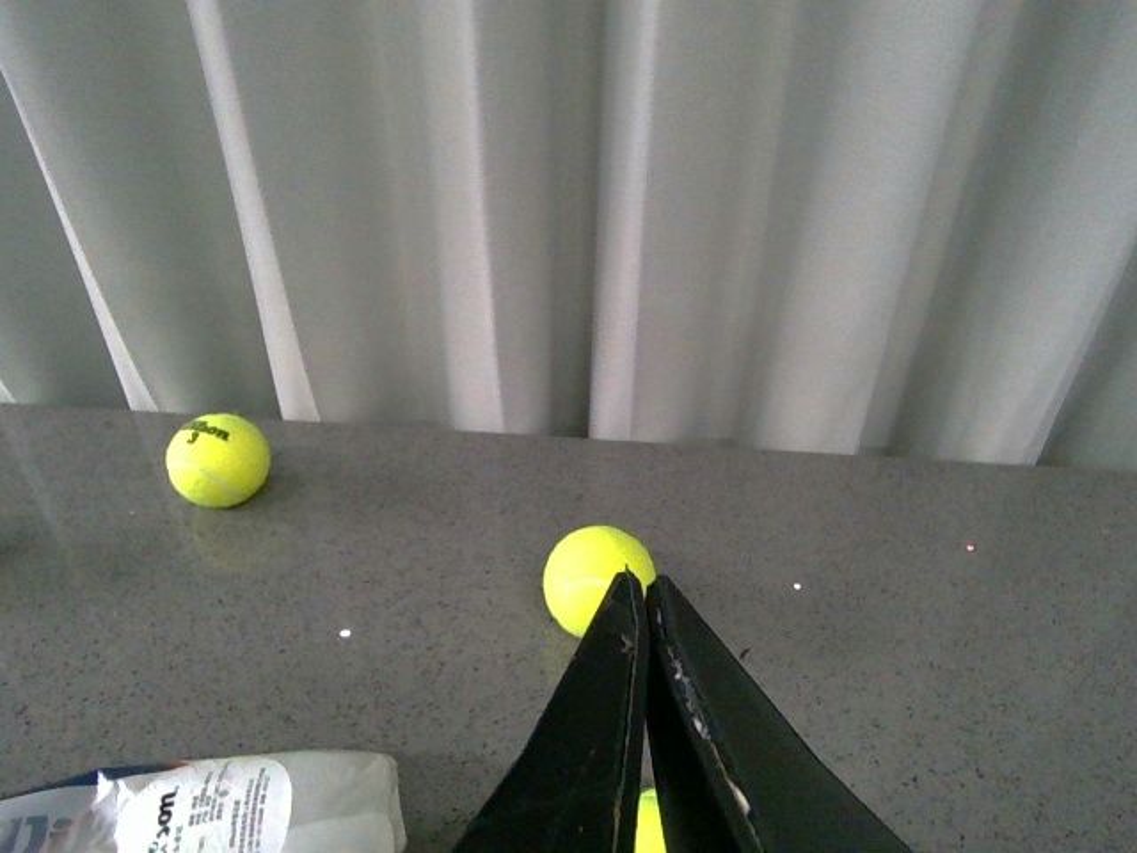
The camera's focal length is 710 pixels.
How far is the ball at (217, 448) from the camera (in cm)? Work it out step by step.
Actual size ≈ 6.8 cm
Endpoints: (217, 414), (217, 507)
Size in the image = 507 − 414 = 93 px
Depth = focal length × actual size / size in the image = 710 × 6.8 / 93 = 51.9 cm
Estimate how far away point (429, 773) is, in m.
0.357
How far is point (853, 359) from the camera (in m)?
0.573
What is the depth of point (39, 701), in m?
0.390
